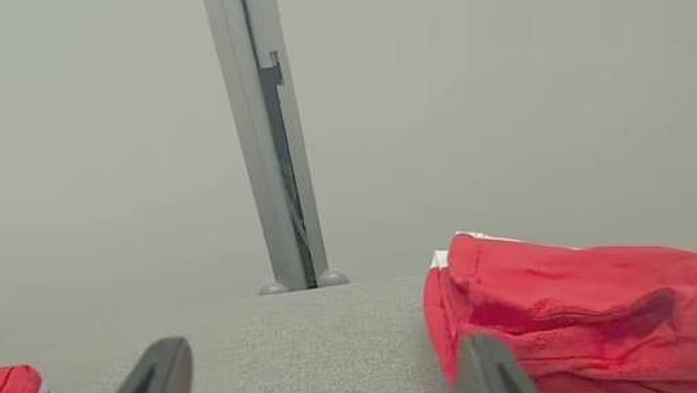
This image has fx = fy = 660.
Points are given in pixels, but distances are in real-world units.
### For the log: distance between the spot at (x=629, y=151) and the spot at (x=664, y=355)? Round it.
52 cm

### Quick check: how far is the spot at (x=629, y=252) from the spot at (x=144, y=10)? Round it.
54 cm

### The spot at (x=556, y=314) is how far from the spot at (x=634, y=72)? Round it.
51 cm

